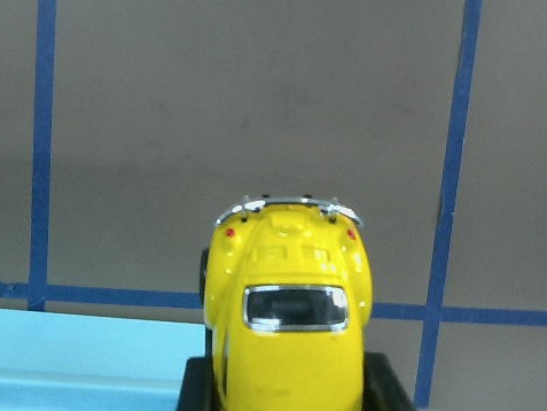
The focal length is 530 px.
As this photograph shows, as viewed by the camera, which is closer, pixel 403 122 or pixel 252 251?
pixel 252 251

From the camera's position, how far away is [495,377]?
346 millimetres

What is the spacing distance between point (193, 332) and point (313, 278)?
180 mm

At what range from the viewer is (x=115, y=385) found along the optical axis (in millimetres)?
228

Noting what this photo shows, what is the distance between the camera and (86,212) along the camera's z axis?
30.7cm

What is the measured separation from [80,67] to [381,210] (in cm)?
19.4

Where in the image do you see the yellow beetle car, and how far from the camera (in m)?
(289, 320), 0.141 m

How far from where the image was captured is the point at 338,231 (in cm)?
15.5

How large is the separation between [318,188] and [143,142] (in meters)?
0.106

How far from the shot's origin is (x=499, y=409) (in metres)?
0.349

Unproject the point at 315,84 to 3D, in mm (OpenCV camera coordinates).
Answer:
(25, -70, 307)

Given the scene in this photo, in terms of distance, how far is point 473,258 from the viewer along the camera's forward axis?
332mm

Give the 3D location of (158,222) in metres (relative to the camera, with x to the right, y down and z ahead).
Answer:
(-0.068, 0.010, 0.311)

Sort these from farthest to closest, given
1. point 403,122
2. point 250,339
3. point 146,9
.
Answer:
1. point 403,122
2. point 146,9
3. point 250,339

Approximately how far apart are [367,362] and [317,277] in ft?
0.102

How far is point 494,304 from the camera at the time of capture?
338 millimetres

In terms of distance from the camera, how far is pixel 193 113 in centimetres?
30.3

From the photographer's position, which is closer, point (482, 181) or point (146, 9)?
point (146, 9)
